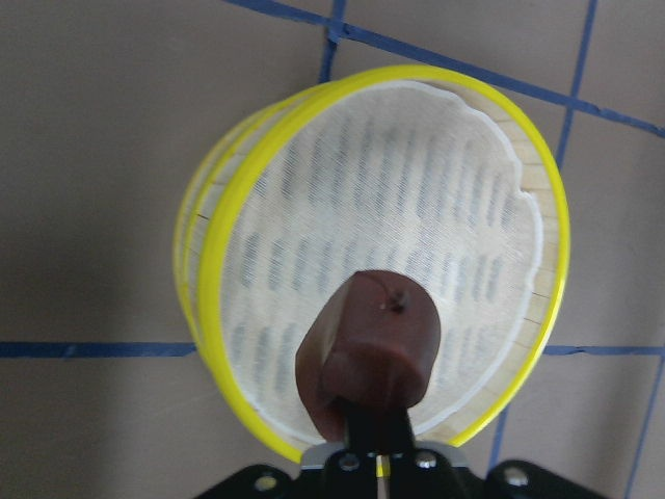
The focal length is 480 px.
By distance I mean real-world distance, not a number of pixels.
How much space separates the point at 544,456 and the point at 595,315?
157 mm

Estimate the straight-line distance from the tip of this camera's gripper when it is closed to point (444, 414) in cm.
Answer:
15.8

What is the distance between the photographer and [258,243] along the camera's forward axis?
24.8 centimetres

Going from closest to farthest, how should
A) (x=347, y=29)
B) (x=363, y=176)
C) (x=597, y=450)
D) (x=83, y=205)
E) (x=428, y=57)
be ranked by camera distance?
(x=363, y=176) < (x=83, y=205) < (x=347, y=29) < (x=428, y=57) < (x=597, y=450)

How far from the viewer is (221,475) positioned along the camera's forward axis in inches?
14.04

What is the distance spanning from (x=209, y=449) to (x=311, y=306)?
0.160 m

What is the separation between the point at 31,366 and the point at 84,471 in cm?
8.0

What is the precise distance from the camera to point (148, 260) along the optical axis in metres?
0.312

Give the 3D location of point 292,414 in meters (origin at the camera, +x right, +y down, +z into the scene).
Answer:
(-0.024, 0.090, 0.266)

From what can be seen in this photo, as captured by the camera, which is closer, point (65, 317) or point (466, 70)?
point (65, 317)

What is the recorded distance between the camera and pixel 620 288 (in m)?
0.509

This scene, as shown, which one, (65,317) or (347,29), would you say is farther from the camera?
(347,29)

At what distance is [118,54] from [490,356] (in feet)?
0.973

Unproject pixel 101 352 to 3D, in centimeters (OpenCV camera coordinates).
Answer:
(-15.0, 6.5, 30.9)

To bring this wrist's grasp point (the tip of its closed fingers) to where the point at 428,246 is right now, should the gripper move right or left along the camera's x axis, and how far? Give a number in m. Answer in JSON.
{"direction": "right", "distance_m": 0.045}

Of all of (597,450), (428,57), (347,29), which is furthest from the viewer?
(597,450)

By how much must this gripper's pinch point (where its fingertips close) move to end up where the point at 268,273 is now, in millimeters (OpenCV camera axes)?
(-48, -46, 94)

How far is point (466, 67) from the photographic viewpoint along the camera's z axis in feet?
1.266

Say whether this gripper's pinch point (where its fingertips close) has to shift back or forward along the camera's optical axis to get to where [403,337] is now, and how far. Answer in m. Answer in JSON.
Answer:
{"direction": "back", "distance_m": 0.034}

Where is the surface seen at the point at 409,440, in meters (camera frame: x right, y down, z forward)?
(0.020, 0.049, 0.126)

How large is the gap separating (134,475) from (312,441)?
0.151m

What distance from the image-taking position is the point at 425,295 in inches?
5.72

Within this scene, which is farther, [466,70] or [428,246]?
[466,70]

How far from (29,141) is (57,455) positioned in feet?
0.645

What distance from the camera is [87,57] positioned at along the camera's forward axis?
0.281 m

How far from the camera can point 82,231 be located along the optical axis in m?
0.294

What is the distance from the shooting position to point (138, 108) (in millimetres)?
296
